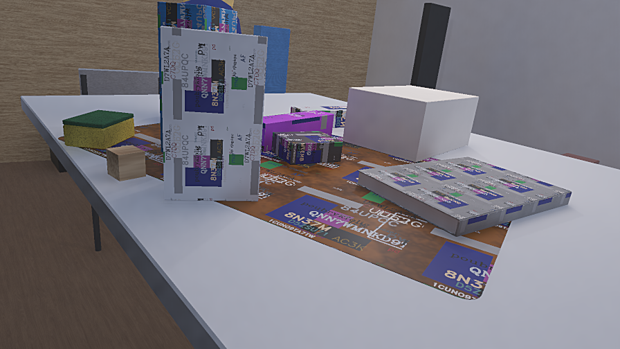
The vector from the box at (306, 147) to the sponge at (98, 129) has a length of 28 centimetres.
The z-distance from the camera to the box at (306, 147) is 56 centimetres.
Given the book at (462, 193) and the sponge at (98, 129), the farther one from the lens is the sponge.
Measured from the camera, the spot at (31, 239) is 203 centimetres away.
Ranking the spot at (206, 138) and the spot at (452, 191) by depth, the farther comes out as the spot at (452, 191).
From the camera's viewpoint, the farther of the spot at (261, 158) and the spot at (461, 219) is the spot at (261, 158).
The spot at (114, 129) is at a depth of 56 centimetres.
The z-distance from the camera to the spot at (203, 16) is 48 centimetres.
